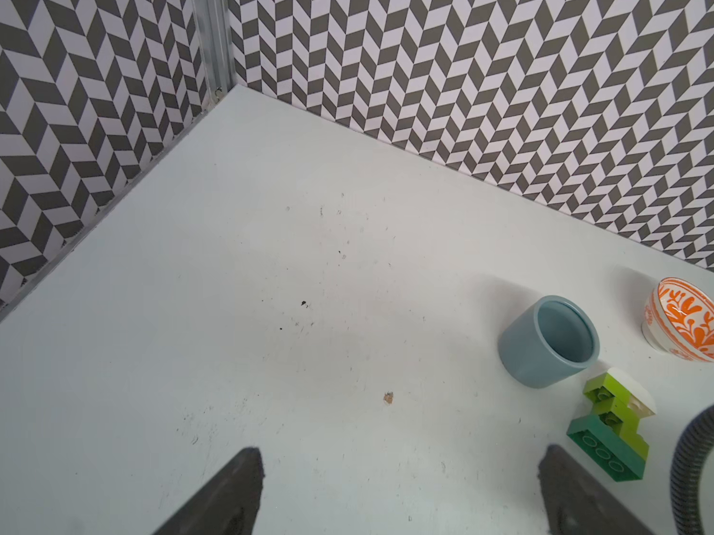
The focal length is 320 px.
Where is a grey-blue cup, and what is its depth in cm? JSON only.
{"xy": [540, 359], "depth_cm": 32.1}
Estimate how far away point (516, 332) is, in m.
0.35
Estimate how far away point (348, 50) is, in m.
0.47
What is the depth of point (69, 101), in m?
0.31
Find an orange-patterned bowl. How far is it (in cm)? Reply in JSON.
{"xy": [677, 301], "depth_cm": 46.3}
